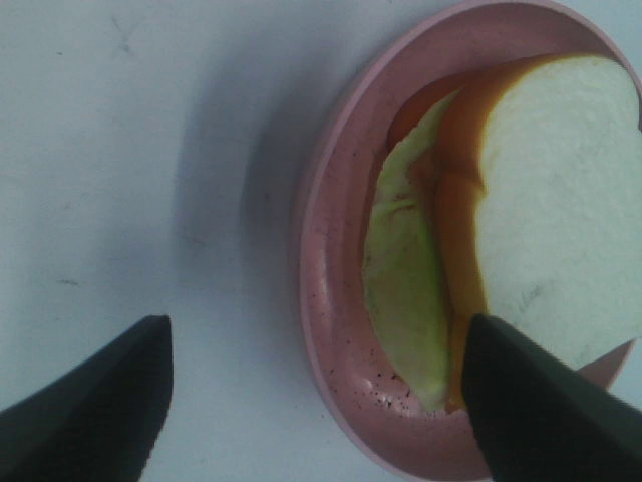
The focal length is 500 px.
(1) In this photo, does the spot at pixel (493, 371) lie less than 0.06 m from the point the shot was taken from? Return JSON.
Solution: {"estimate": false}
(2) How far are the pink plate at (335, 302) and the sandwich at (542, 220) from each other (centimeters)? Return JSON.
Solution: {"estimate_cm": 9}
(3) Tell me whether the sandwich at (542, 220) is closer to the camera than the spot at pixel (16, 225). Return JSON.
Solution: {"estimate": false}
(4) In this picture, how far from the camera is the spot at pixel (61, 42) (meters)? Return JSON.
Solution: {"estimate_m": 0.16}
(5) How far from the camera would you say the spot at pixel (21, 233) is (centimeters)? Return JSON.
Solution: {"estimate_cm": 16}
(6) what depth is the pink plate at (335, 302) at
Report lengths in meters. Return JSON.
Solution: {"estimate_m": 0.21}
